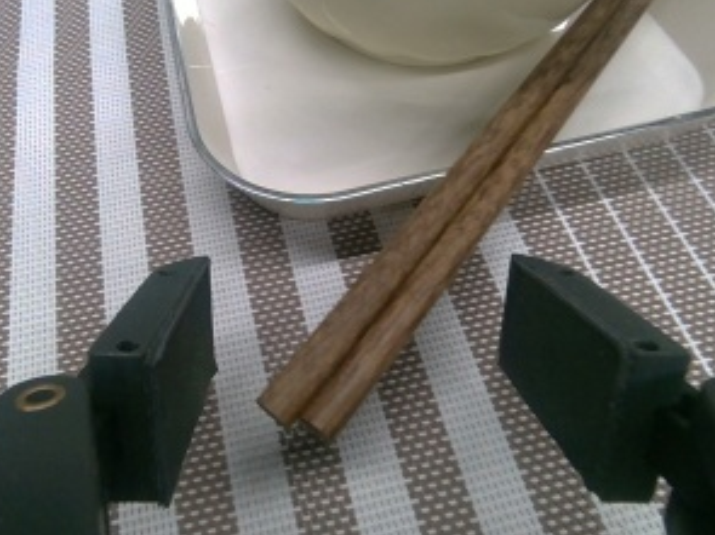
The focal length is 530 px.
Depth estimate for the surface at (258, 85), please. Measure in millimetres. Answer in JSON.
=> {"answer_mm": 150}
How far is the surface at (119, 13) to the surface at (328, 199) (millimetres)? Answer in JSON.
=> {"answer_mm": 113}
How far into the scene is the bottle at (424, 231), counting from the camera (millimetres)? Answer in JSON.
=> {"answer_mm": null}
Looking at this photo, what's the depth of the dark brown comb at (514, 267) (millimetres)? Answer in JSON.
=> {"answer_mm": null}
